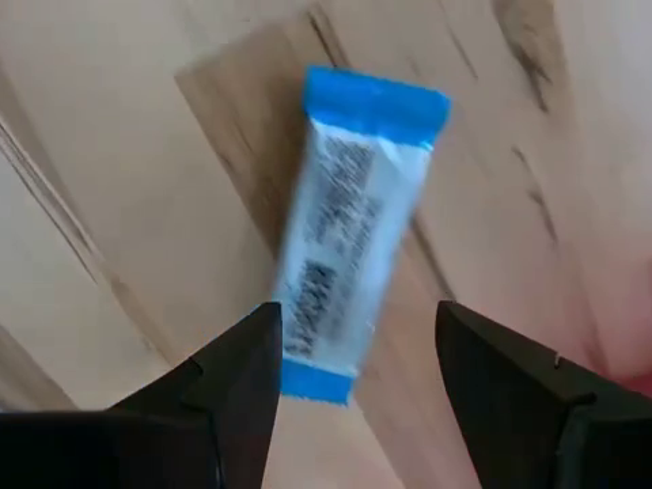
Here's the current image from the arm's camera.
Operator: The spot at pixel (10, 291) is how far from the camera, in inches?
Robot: 5 inches.
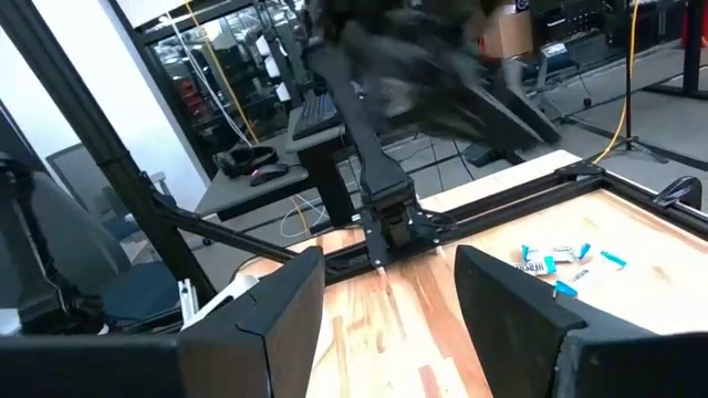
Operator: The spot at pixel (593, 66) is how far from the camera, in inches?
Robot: 129 inches.
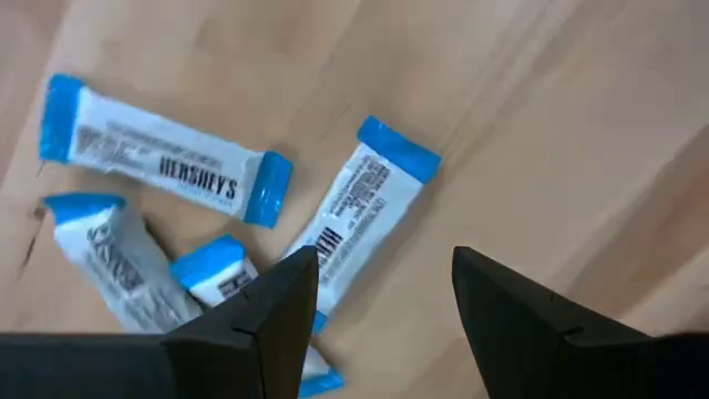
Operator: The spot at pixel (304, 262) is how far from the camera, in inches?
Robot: 4 inches.
